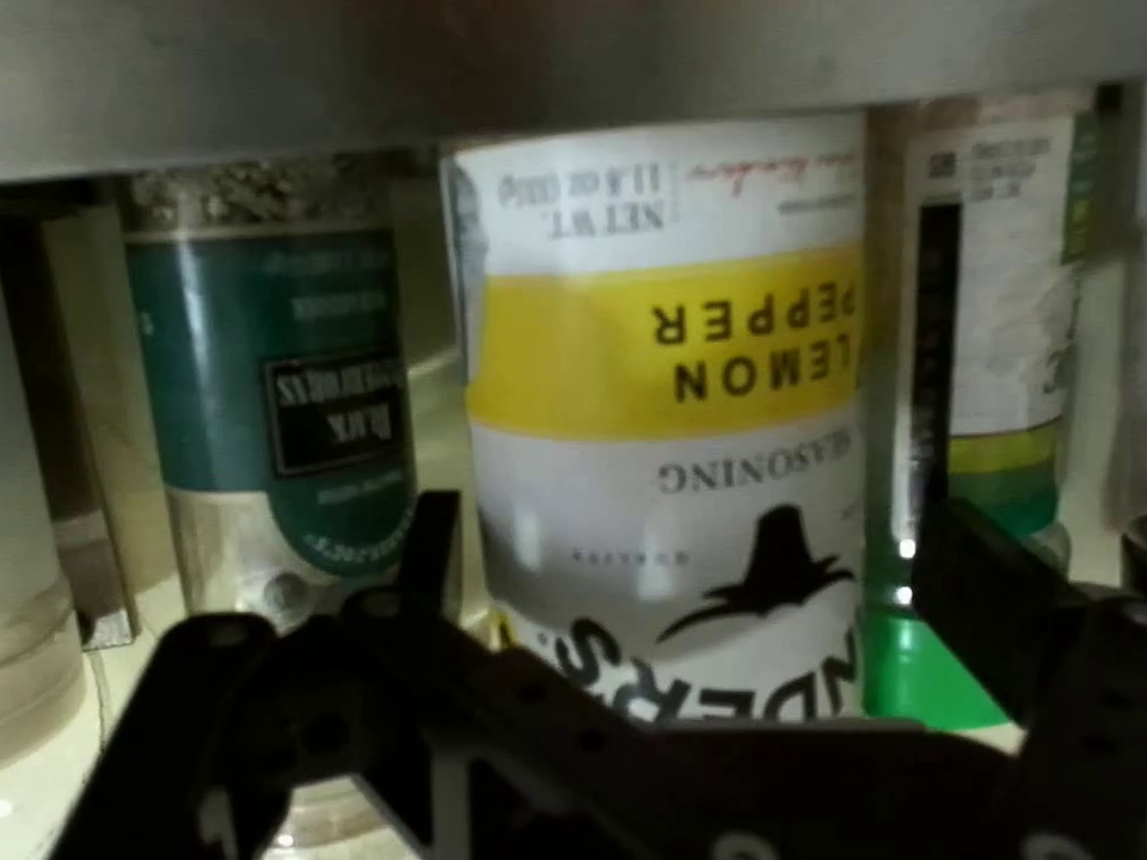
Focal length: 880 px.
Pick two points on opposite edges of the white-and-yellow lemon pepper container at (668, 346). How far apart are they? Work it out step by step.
Physical size ≈ 6.1 cm
Opposite edges: (471, 440), (862, 415)
Apparent size = sqrt((862 - 471)^2 + (440 - 415)^2) = 392 px
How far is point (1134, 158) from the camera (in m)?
0.158
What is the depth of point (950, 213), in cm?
14.8
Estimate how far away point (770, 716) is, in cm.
13.4
